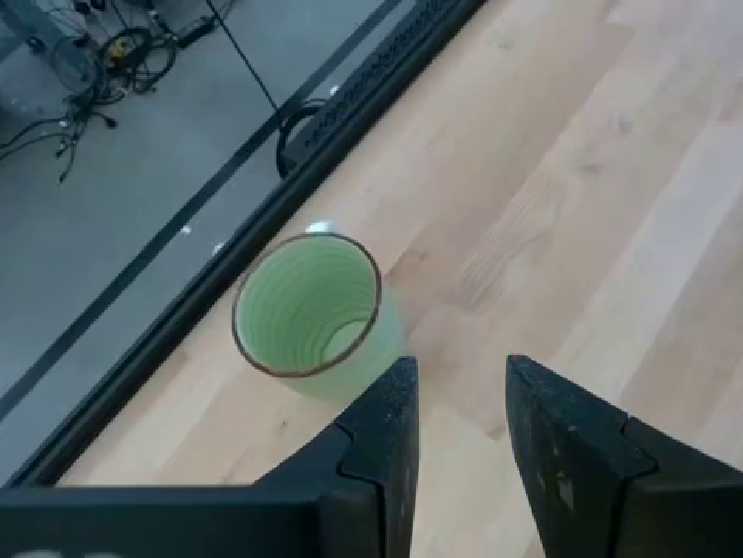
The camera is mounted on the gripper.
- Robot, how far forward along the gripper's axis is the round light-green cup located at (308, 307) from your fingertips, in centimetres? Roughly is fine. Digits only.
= 21
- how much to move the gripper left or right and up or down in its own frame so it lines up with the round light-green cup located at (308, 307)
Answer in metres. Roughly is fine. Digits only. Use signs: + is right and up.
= -0.08, -0.07
